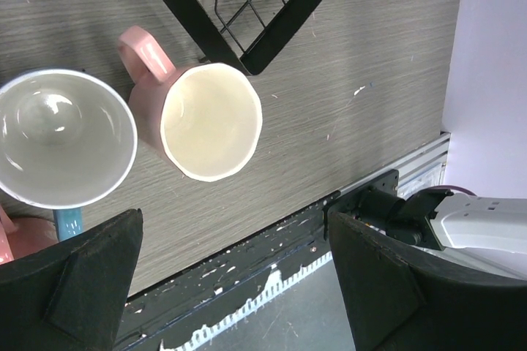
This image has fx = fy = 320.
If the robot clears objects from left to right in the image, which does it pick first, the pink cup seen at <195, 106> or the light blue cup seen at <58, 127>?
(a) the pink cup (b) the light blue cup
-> (b)
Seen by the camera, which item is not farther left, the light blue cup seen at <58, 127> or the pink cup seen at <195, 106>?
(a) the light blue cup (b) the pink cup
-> (b)
